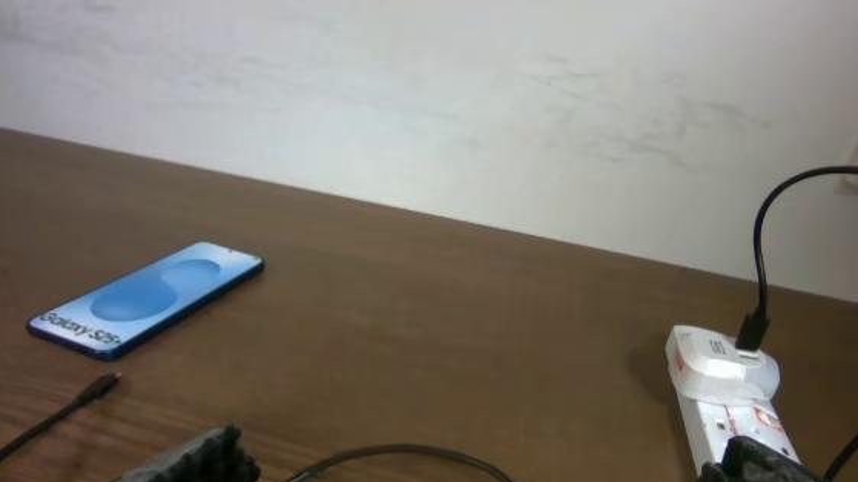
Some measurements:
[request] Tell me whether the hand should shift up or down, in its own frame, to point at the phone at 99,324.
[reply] down
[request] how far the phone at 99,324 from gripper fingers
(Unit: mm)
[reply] 374
